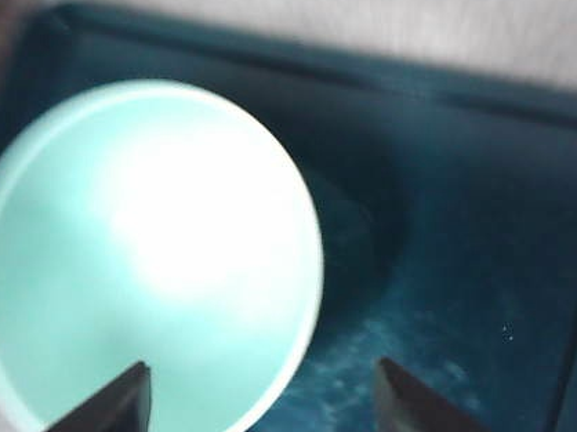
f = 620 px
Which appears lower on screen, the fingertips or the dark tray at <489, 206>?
the fingertips

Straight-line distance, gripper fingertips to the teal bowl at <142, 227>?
14.1 cm

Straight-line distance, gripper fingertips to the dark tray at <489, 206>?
13.2 cm

